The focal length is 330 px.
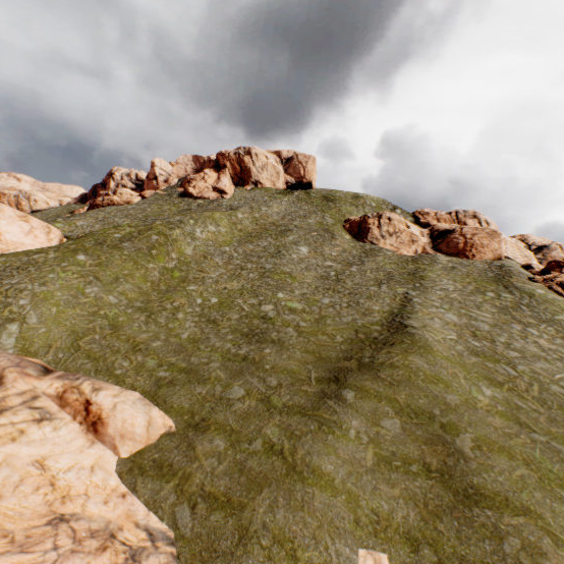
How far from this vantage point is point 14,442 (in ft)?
41.8

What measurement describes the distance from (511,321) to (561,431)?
14.5 m

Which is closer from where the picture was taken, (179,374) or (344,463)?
(344,463)

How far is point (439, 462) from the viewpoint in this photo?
50.1 ft

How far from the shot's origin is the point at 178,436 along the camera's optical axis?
16201mm

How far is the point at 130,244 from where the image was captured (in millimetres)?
38447

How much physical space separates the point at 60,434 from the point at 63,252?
24596 millimetres

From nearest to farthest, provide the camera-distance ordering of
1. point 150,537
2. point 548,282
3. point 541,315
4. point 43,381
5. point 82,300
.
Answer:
point 150,537 → point 43,381 → point 82,300 → point 541,315 → point 548,282

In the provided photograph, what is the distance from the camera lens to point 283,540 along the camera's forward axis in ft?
37.6

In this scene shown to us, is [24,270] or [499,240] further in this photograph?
[499,240]

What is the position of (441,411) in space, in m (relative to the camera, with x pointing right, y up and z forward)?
(8.46, -6.92, 18.15)

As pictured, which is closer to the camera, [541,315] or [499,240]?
[541,315]

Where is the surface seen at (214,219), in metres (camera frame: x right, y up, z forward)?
(-10.97, 10.08, 51.41)

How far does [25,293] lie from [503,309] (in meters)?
42.4

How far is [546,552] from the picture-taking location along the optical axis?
11.8 meters

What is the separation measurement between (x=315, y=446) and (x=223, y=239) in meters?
36.7

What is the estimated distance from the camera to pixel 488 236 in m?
49.3

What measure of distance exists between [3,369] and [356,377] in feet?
63.9

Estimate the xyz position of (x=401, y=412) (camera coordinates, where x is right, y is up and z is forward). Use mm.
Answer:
(6299, -6930, 17918)

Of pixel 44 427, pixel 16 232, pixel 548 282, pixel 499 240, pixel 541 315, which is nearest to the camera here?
pixel 44 427

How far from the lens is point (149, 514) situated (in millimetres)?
12007

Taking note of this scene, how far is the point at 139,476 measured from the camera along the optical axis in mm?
13766

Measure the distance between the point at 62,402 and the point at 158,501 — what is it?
7.22 metres
